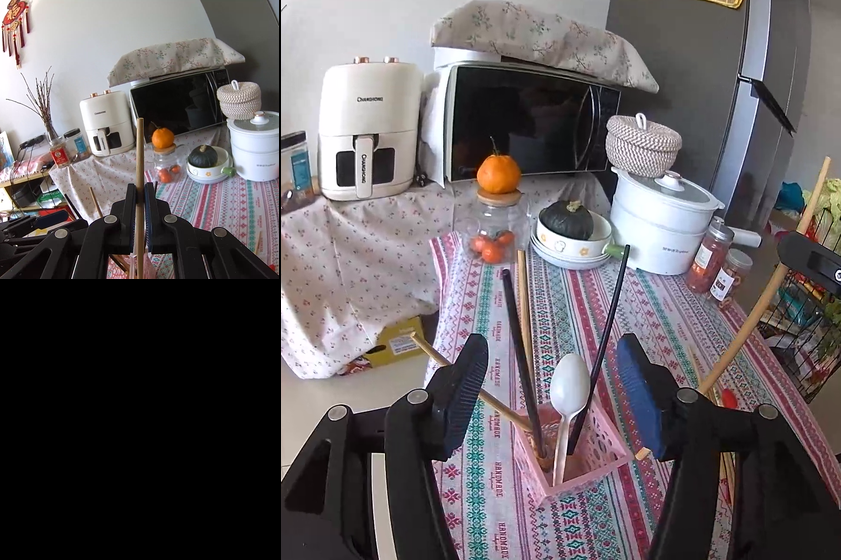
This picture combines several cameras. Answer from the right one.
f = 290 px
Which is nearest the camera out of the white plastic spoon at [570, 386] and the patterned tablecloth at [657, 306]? white plastic spoon
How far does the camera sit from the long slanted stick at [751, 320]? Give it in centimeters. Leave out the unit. 13.0
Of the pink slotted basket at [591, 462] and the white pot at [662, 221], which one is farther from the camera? white pot
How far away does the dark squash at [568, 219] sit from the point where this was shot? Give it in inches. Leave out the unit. 21.2
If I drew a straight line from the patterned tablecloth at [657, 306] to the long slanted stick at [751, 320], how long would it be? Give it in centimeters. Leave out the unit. 40.0
